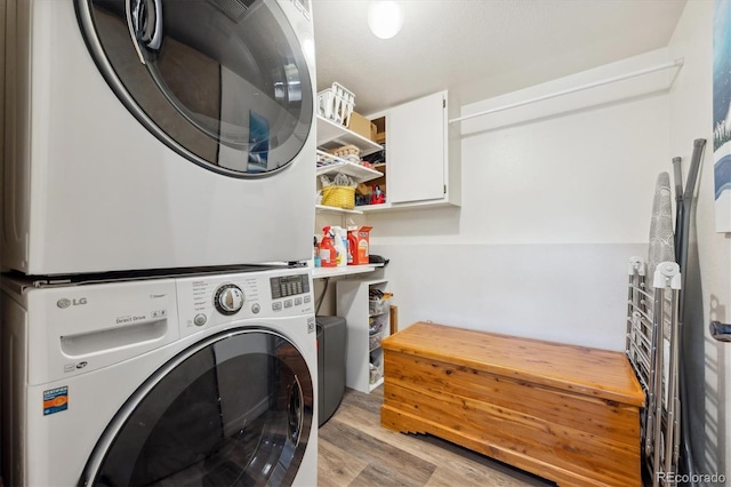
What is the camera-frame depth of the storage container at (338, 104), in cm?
181.8
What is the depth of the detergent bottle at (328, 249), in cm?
184.7
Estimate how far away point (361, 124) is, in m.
2.09
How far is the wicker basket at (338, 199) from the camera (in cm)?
197.3
